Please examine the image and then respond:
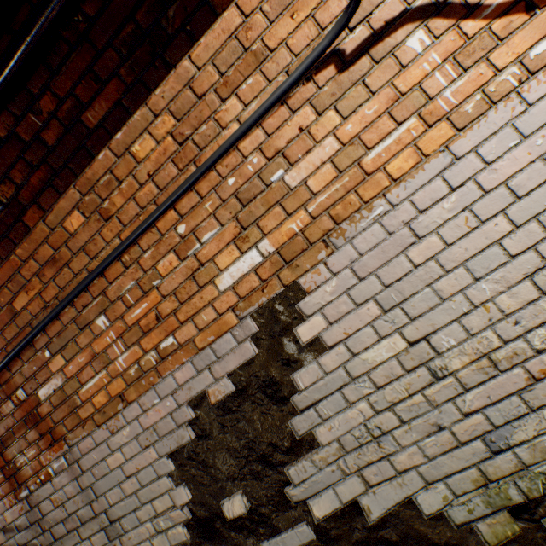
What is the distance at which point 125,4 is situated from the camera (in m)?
1.26

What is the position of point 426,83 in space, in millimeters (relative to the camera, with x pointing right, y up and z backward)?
(665, 820, -1180)

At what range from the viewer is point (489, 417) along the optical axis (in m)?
1.17

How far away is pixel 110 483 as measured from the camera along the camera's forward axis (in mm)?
1769

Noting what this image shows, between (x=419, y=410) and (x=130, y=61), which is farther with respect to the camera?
(x=130, y=61)

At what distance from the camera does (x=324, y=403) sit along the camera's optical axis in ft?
4.47

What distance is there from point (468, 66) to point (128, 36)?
155 cm

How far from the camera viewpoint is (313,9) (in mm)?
1231

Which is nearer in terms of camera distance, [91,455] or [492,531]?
[492,531]

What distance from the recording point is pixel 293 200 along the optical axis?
4.46ft

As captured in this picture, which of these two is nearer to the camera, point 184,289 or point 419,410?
point 419,410

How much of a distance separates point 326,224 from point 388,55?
0.78 m

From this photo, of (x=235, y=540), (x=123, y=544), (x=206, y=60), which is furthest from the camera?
(x=123, y=544)

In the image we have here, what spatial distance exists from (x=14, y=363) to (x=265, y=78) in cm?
243

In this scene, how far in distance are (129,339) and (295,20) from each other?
1.89 metres

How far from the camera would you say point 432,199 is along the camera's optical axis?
120 cm

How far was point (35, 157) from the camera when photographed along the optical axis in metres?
1.51

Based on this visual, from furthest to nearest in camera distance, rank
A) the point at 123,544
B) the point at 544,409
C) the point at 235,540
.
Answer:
the point at 123,544 → the point at 235,540 → the point at 544,409

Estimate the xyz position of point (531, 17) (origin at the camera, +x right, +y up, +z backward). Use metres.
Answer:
(1.02, 1.01, -1.08)

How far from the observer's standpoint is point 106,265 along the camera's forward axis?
160 cm

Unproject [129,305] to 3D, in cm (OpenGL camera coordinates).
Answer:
(-87, -20, -165)

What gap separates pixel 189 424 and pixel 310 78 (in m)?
1.93

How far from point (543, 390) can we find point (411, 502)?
0.76 m
